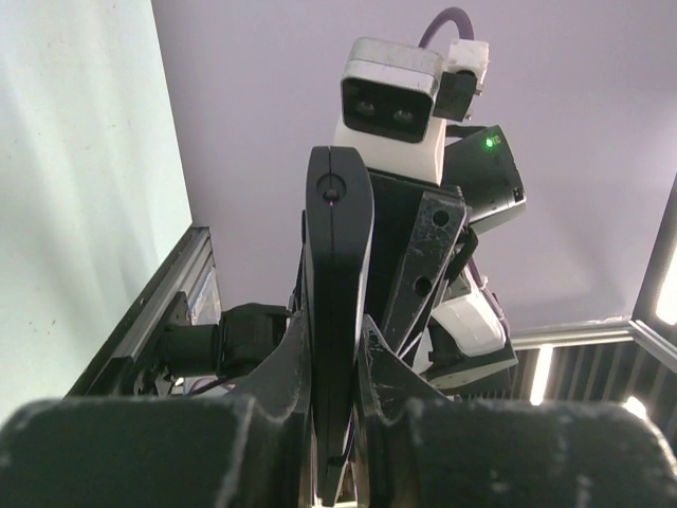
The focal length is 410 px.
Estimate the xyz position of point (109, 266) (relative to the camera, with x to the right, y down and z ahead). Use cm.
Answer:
(-22.4, 0.8, 39.4)

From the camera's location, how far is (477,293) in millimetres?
412

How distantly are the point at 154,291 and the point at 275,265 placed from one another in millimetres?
308

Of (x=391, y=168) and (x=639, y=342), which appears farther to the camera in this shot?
(x=639, y=342)

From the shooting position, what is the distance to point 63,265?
0.32m

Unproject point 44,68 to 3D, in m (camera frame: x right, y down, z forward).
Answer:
(-0.228, -0.145, 0.313)

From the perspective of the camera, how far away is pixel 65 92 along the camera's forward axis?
337mm

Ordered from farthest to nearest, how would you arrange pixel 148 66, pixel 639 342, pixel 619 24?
pixel 639 342, pixel 619 24, pixel 148 66

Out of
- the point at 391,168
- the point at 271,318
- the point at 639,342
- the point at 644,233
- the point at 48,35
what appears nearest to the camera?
the point at 391,168

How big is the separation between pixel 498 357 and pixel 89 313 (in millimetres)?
437

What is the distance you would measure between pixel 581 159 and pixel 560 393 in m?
3.00

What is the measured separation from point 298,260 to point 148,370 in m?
0.41

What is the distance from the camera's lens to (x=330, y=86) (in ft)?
2.22

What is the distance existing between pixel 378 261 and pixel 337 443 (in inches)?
4.29

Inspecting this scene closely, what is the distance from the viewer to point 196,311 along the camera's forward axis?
0.64 m

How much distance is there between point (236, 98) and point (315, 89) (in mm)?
131

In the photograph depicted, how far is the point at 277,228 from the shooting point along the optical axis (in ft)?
2.56

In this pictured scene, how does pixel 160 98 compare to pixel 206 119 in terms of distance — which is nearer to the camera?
pixel 160 98

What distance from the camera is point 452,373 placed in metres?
0.51

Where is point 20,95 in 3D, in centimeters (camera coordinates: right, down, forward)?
(-22.4, -11.2, 28.5)

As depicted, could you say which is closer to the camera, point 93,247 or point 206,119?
point 93,247

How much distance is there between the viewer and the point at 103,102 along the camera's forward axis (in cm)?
40.0

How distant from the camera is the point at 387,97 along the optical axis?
0.19 metres
